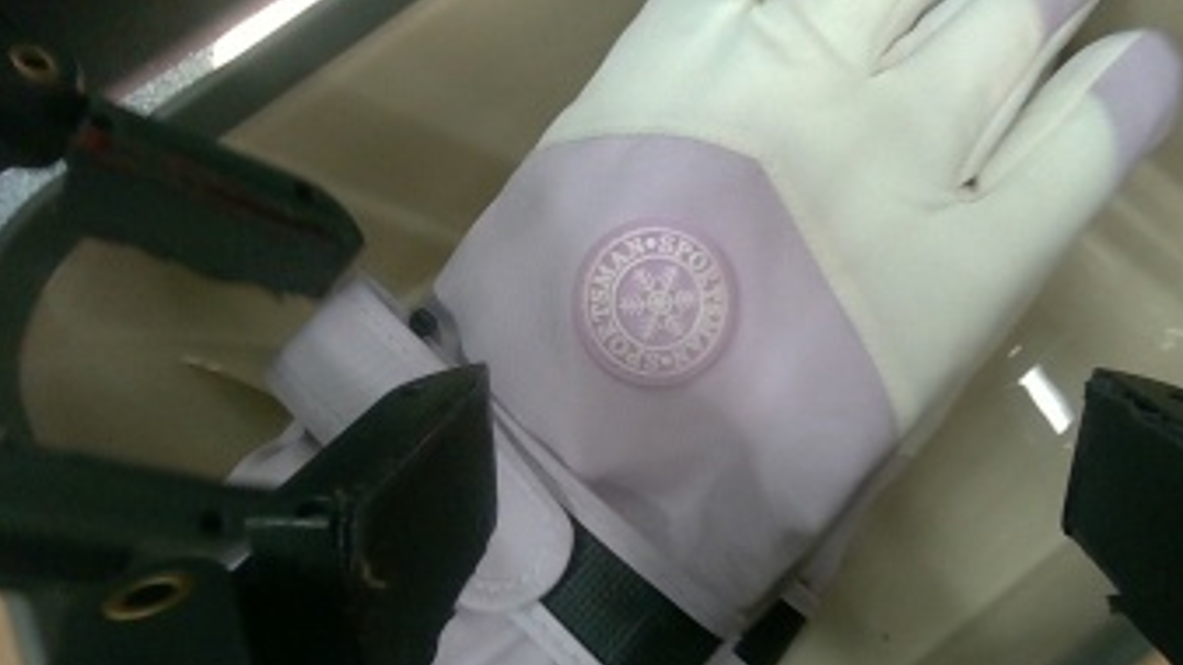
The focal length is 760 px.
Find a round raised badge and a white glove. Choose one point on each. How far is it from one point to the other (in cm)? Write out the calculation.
Round raised badge: pixel (659, 306), depth ~ 13.9 cm
White glove: pixel (789, 183), depth ~ 14.3 cm
Gap in the image plane ~ 3.4 cm
Depth gap = 14.3 - 13.9 = 0.4 cm
Straight-line distance = sqrt(gap in the image plane**2 + depth gap**2) = sqrt(3.4**2 + 0.4**2) = 3.4 cm
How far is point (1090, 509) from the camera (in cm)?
9.3
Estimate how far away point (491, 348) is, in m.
0.143
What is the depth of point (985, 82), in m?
0.148
